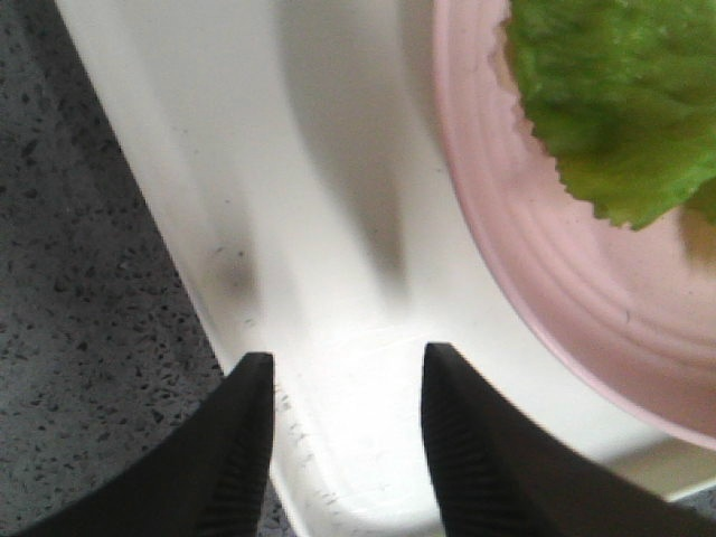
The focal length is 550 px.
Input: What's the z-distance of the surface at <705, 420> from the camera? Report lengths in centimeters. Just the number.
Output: 14.2
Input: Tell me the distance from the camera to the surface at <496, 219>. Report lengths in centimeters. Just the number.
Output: 14.5
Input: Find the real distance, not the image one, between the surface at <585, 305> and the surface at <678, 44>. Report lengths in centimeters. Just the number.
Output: 6.8
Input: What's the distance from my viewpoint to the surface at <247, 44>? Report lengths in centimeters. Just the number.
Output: 15.0
